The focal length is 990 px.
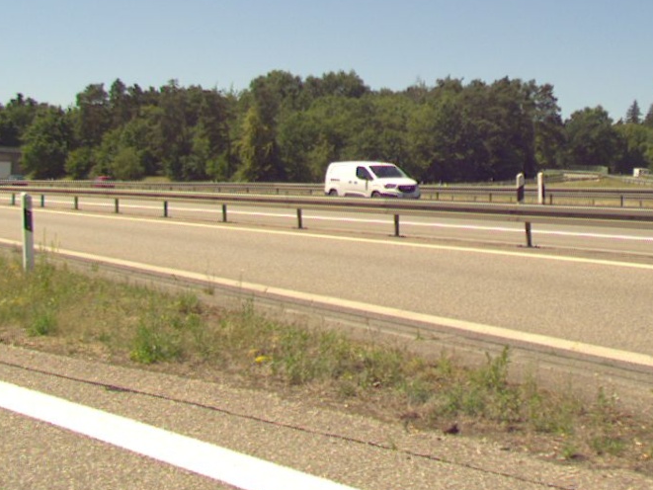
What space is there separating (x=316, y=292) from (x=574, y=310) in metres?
3.14

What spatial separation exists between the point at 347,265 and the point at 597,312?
19.2 ft

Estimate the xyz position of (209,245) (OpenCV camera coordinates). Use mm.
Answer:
(-2243, -17, 19801)

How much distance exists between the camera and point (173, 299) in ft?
34.4

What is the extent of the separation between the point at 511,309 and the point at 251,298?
118 inches

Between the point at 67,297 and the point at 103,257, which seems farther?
the point at 103,257

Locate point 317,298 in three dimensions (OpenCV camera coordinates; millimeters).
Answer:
(-72, 565, 10939)

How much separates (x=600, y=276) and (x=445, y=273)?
2.08 meters

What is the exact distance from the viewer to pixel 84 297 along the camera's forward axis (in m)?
10.0

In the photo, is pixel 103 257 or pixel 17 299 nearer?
pixel 17 299

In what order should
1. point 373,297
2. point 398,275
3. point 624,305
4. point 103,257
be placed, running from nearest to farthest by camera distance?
point 624,305 → point 373,297 → point 398,275 → point 103,257

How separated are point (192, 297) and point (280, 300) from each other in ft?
3.32

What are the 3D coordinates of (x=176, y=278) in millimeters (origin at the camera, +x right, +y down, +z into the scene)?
(-1967, 407, 13460)

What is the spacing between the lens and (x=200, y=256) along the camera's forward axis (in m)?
17.2

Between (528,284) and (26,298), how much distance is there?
5.66 m

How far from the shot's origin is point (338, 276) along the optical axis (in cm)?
1358

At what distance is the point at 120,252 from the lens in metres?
18.2

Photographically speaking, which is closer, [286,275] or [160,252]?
[286,275]

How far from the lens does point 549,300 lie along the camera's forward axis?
10.3 m

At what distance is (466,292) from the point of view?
1129 cm

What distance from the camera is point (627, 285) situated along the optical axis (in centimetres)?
1177

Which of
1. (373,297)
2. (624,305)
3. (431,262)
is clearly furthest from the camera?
(431,262)

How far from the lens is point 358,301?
10.7 metres
